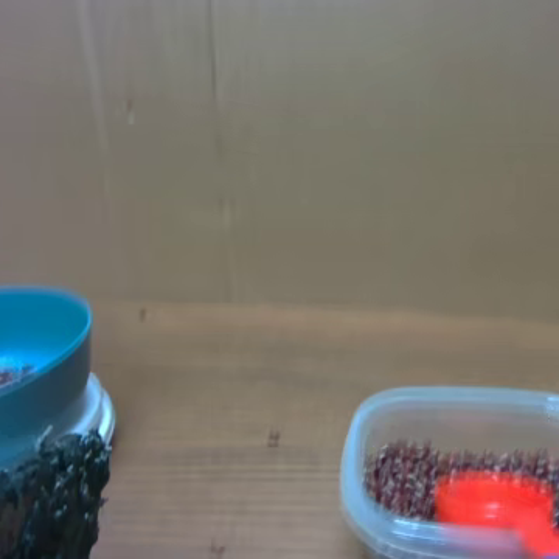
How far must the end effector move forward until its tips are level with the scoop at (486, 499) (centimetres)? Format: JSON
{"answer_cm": 13.7}
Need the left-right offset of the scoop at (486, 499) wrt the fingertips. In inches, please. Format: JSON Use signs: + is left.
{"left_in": -2.9}
